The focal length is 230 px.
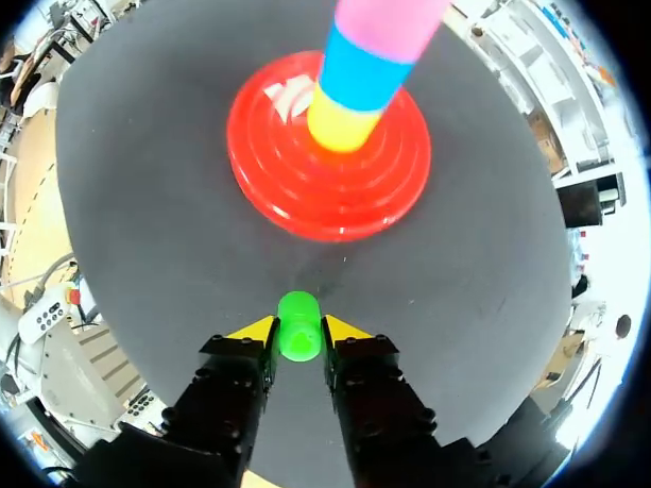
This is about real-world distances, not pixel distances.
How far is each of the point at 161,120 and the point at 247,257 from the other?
160 millimetres

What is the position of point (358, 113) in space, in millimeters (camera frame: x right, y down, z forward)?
(19, -71, 107)

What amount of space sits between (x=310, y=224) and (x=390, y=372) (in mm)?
105

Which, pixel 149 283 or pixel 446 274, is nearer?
pixel 149 283

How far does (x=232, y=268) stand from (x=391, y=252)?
0.129 m

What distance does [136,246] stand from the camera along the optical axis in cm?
14.6

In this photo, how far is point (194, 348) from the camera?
15.6 centimetres

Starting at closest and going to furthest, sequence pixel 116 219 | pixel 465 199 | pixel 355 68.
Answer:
pixel 355 68 < pixel 116 219 < pixel 465 199

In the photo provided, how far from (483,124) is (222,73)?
12.29 inches

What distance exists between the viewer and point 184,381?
0.153 meters

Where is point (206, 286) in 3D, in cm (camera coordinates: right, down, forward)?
(-9.4, 3.5, 15.9)

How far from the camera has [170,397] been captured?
149 mm

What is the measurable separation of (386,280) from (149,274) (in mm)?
205

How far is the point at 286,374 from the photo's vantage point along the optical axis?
169 millimetres

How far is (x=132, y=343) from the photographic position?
0.144 metres

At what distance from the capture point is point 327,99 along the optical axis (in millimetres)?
104

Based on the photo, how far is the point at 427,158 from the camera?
0.542 feet

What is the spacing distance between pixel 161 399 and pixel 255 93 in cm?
31.0

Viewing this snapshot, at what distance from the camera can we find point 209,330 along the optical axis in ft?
0.520

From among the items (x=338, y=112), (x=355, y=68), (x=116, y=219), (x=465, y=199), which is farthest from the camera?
(x=465, y=199)

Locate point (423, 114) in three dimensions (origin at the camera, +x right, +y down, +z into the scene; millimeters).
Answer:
(105, -133, 190)

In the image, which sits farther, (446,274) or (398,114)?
(446,274)

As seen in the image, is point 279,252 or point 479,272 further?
point 479,272
